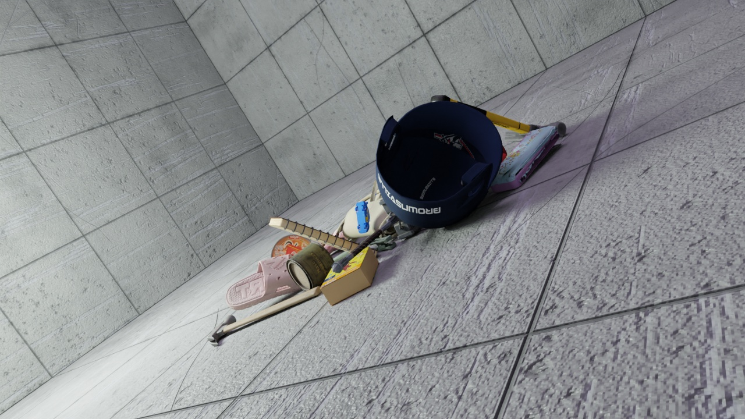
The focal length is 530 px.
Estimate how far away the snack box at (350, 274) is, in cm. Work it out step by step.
Edges: (324, 295), (378, 259)
True size across the line of sight ≈ 12.7 cm
Size in the image = √((378 − 324)² + (295 − 259)²) = 65 px
Distance from the camera = focal length × true size / size in the image = 530 × 12.7 / 65 = 103.6 cm
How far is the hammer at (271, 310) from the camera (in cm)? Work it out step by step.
Edges: (208, 341), (316, 287)
True size across the line of sight ≈ 27.4 cm
Size in the image = √((316 − 208)² + (341 − 287)²) = 121 px
Distance from the camera = focal length × true size / size in the image = 530 × 27.4 / 121 = 120.0 cm
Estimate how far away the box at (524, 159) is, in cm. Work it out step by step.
Edges: (550, 126), (496, 192)
True size across the line of sight ≈ 17.8 cm
Size in the image = √((550 − 496)² + (192 − 126)²) = 85 px
Distance from the camera = focal length × true size / size in the image = 530 × 17.8 / 85 = 111.0 cm
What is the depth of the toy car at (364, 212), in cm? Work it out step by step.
Edges: (371, 193), (365, 232)
True size across the line of sight ≈ 9.2 cm
Size in the image = √((371 − 365)² + (232 − 193)²) = 39 px
Distance from the camera = focal length × true size / size in the image = 530 × 9.2 / 39 = 125.0 cm
